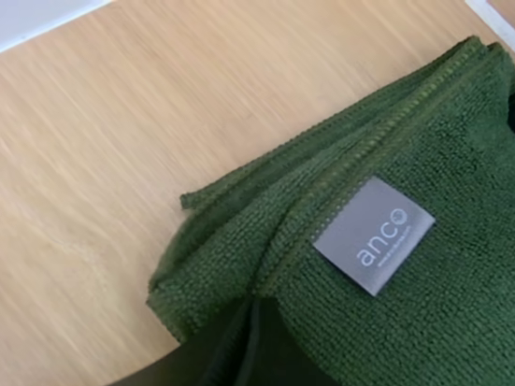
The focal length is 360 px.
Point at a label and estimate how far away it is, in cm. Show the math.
Location: (374, 235)
Opposite edges: (343, 208), (405, 258)
Size in the image = sqrt((405 - 343)**2 + (258 - 208)**2) = 80 px
Real size ~ 2.7 cm
Depth = focal length * real size / size in the image = 360 * 2.7 / 80 = 12.2 cm
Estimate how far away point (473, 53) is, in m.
0.158
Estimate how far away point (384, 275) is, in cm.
12.0
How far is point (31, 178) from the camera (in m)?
0.123
